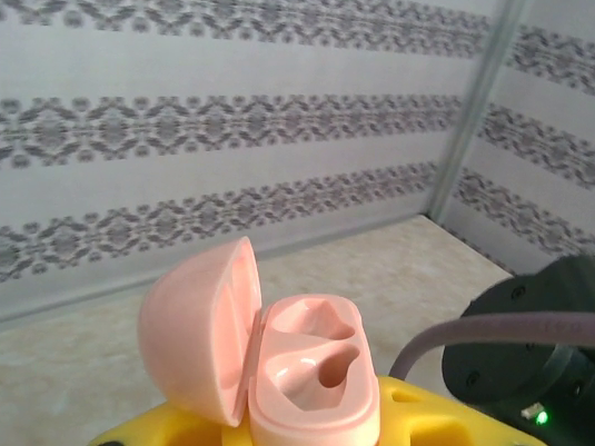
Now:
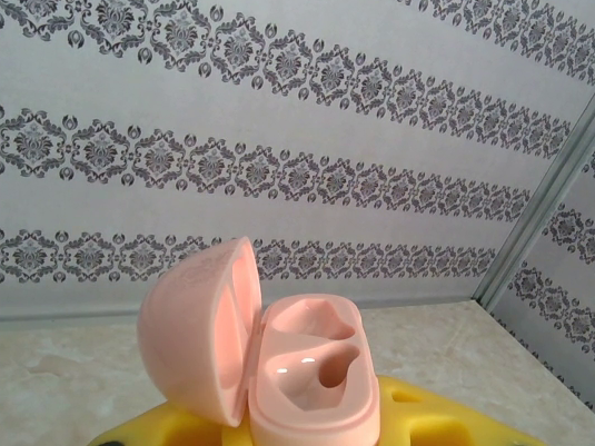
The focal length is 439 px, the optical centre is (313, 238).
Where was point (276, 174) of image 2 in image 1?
[189, 124]
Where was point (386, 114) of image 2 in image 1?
[293, 37]
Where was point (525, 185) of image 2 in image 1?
[452, 90]
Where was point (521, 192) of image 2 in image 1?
[450, 99]
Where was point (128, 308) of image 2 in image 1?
[65, 298]
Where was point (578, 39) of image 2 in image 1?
out of view
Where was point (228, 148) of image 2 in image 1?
[127, 106]
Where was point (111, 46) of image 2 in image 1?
out of view
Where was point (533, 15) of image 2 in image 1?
out of view
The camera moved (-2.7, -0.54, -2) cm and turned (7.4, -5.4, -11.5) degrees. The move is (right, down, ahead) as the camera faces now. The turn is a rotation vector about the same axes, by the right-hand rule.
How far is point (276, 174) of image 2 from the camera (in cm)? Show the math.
Same point in image 1: (189, 124)
Lens distortion: small
With the camera's turn undone = (189, 124) rotated by (-7.4, 5.4, 11.5) degrees = (253, 167)
Shift in x = 253 − 276 = -23 px
Pixels from centre = 253 − 313 = -60 px
Depth = (focal length × move right − pixels from centre × move ahead) / shift = (439 × (-2.7) − (-60) × (-2)) / (-23) = (-1185.3 − 120) / (-23) = -1305.3 / (-23) = 56.8 cm
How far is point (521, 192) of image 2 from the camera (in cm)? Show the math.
Same point in image 1: (450, 99)
Lens distortion: small
With the camera's turn undone = (450, 99) rotated by (-7.4, 5.4, 11.5) degrees = (512, 189)
Shift in x = 512 − 521 = -9 px, too small to triangulate
Estimated depth ≈ 81.3 cm
